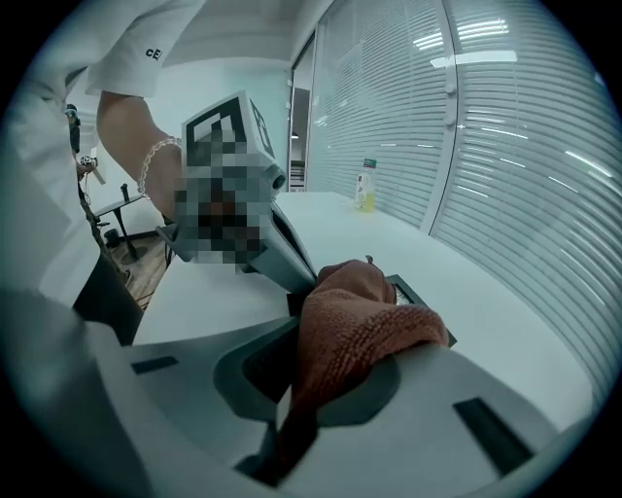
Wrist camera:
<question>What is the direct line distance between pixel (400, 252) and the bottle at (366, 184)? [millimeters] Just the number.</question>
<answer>285</answer>
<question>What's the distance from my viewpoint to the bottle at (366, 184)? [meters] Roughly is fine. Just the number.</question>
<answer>0.46</answer>
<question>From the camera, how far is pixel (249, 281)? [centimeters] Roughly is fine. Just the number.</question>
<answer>20</answer>
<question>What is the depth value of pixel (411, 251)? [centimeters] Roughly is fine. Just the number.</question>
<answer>29</answer>
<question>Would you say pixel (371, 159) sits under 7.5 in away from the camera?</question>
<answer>No</answer>
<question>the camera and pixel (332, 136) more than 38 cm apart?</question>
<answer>Yes</answer>
